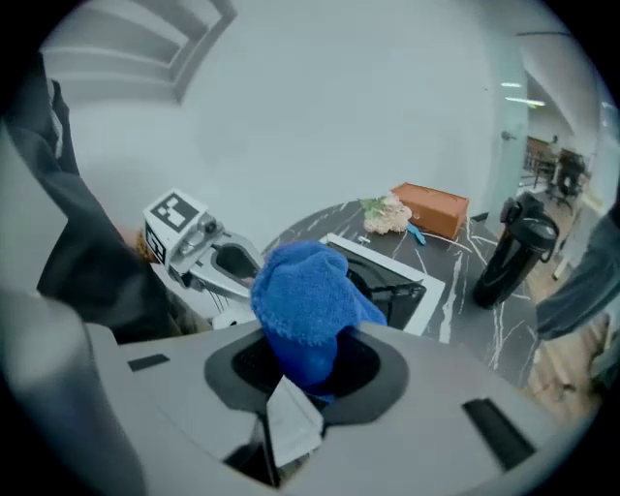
From where the camera sits, does the surface at [387, 308] lie nearer than the surface at [305, 284]? Reply YES or NO. -> NO.
Say the depth of the surface at [214, 266]. -> 17.9 cm.
What's the 3D distance the surface at [214, 266] to the surface at [305, 284]? -> 17.1 cm.
